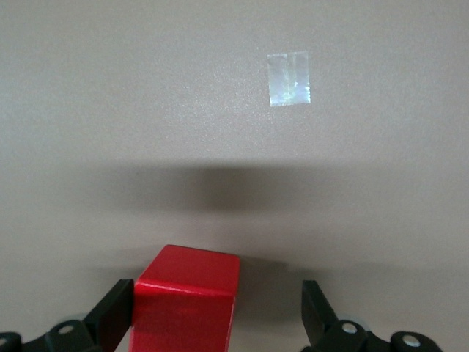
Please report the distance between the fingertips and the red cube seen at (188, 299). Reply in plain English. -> The Euclidean distance from the gripper fingertips to the red cube seen at (188, 299) is 0.030 meters.
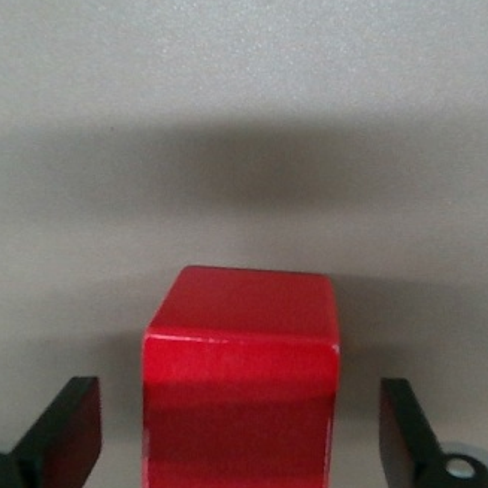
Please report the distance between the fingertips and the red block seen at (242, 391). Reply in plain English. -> The Euclidean distance from the gripper fingertips to the red block seen at (242, 391) is 0.024 meters.
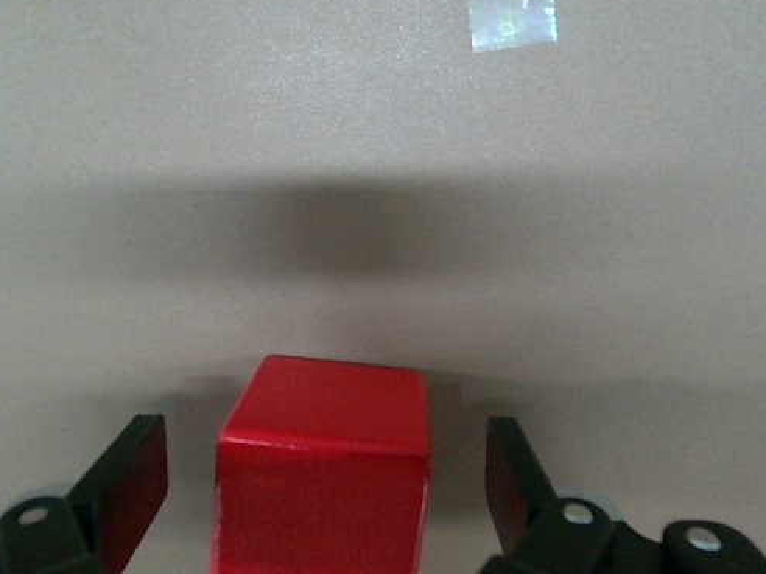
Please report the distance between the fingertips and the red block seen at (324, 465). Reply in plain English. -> The Euclidean distance from the gripper fingertips to the red block seen at (324, 465) is 0.031 meters.
